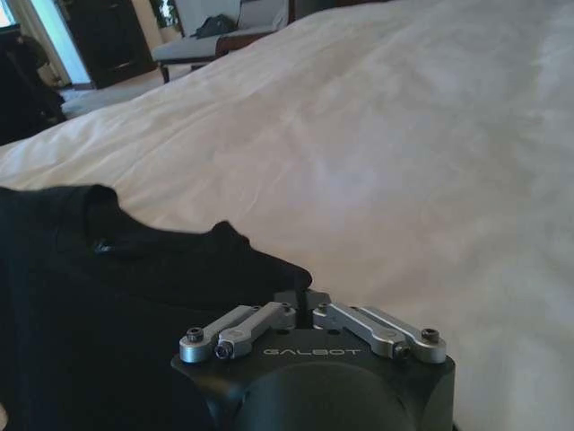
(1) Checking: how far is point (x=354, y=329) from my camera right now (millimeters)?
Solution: Depth: 141 mm.
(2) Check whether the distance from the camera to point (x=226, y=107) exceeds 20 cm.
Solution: yes
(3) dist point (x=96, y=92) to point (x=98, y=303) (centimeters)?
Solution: My estimate is 436.5 cm.
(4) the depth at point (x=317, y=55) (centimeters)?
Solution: That's 68.3 cm.
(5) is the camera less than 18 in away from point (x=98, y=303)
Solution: yes
